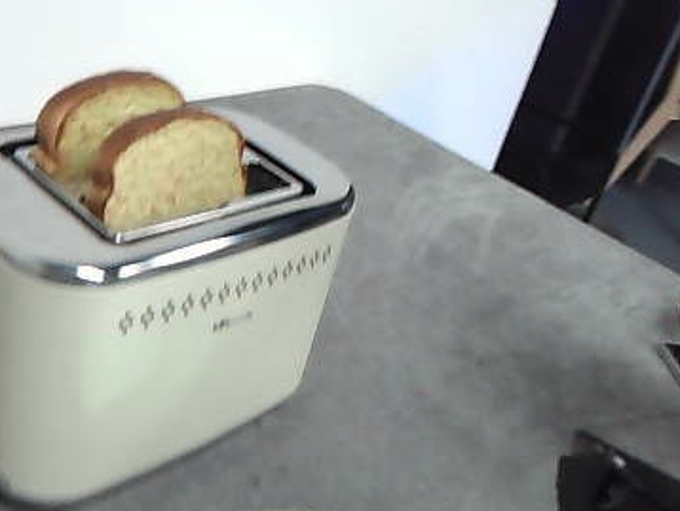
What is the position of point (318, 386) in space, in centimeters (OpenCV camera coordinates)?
(-1.7, 10.3, 67.3)

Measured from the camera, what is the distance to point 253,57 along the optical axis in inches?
45.96

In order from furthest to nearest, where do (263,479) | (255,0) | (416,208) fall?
(255,0)
(416,208)
(263,479)

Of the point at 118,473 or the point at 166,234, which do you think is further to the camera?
the point at 118,473

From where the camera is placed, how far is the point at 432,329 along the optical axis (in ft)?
2.572

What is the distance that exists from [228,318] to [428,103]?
1136mm

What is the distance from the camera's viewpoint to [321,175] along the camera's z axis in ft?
1.849

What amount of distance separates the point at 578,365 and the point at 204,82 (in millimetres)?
606

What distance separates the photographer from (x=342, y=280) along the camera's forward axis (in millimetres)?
819

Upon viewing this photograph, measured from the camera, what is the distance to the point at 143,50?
101.8 centimetres

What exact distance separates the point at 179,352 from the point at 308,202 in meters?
0.121

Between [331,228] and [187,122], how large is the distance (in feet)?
0.383

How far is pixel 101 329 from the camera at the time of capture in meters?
0.432

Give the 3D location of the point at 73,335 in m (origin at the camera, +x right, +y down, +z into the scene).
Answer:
(-0.135, 0.040, 0.427)

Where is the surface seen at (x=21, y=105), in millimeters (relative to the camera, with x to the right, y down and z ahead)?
(-348, -164, 929)

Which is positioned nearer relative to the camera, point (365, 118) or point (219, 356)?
point (219, 356)

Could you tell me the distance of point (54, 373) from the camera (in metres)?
0.439

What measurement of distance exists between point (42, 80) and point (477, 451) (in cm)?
61.3

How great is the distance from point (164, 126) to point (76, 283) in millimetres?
102

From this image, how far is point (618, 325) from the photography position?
34.58 inches

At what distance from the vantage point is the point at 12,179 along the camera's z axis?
0.463 meters

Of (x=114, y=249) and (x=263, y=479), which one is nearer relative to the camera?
(x=114, y=249)

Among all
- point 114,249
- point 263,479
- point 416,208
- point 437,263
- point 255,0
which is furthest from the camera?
point 255,0
